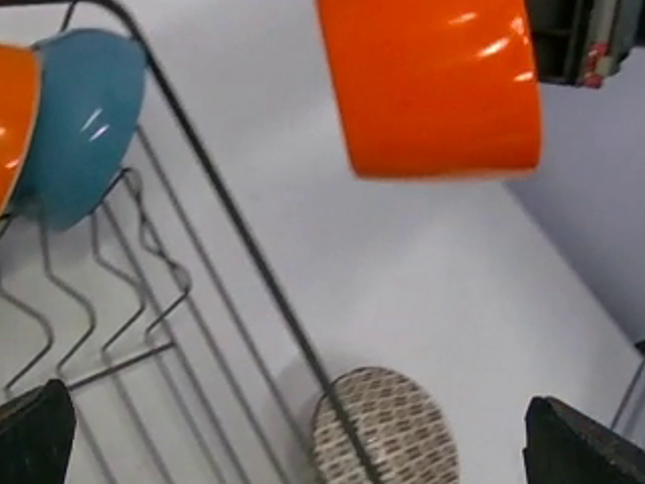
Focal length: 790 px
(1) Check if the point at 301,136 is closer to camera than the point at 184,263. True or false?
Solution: False
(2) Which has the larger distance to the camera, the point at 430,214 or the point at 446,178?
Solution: The point at 430,214
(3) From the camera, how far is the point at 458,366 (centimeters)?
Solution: 65.1 cm
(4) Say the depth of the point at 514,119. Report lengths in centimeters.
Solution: 31.0 cm
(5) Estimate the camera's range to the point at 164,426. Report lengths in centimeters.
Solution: 48.1 cm
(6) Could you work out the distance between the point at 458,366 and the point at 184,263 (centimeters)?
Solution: 24.9 cm
